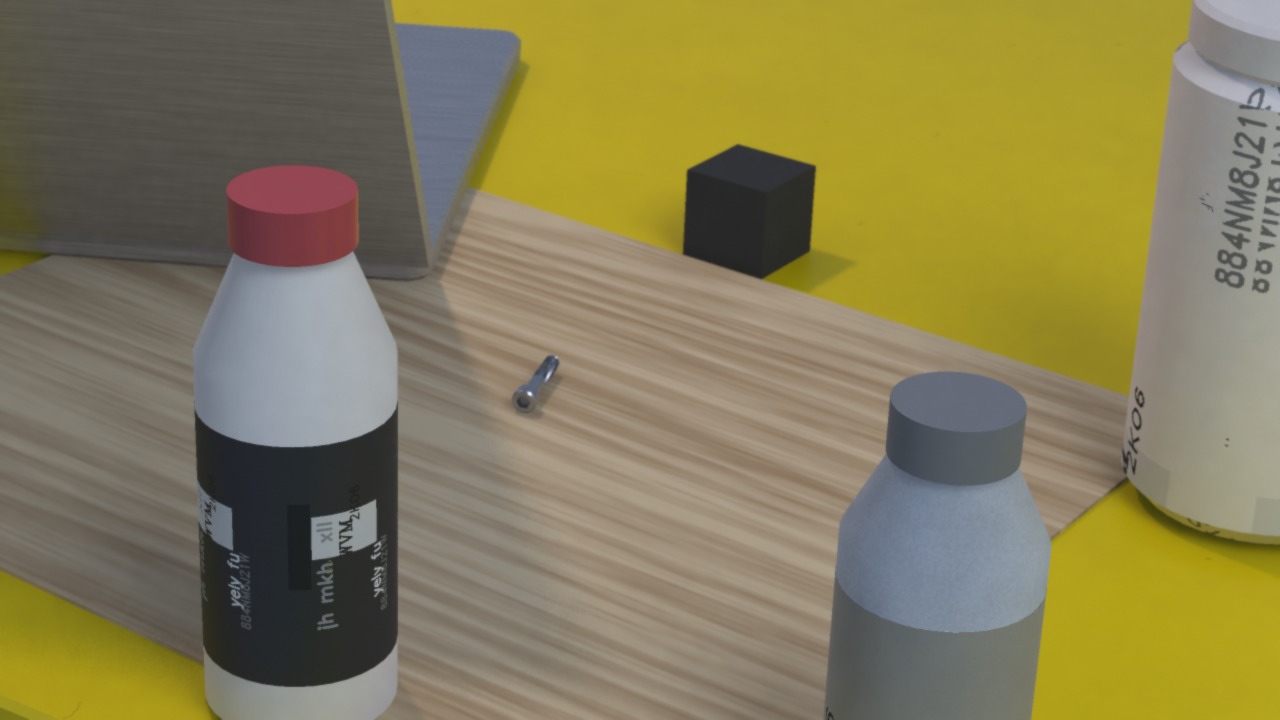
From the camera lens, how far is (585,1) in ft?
3.899

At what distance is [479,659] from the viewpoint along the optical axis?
687 mm

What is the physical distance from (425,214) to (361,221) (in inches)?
0.84

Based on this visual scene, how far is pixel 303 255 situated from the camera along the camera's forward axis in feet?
1.989

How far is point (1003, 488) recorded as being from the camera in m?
0.584

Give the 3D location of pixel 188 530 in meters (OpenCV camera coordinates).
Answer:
(-0.125, 0.047, 0.742)

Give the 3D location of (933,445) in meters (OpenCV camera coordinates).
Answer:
(0.063, 0.018, 0.577)

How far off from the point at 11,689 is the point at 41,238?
270mm

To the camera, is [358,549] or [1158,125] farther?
[1158,125]

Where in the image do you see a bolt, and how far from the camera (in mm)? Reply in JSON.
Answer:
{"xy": [534, 386], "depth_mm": 819}

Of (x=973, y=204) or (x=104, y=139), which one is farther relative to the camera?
(x=973, y=204)

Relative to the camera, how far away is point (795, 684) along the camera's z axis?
68.2 centimetres

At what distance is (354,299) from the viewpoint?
2.028ft

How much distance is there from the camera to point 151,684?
0.673m

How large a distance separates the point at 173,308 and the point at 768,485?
0.219m

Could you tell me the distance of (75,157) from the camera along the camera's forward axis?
0.858m

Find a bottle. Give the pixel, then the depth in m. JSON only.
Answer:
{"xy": [941, 563], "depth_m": 0.580}

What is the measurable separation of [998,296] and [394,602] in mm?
324

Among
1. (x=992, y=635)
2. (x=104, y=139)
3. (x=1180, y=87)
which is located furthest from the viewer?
(x=104, y=139)
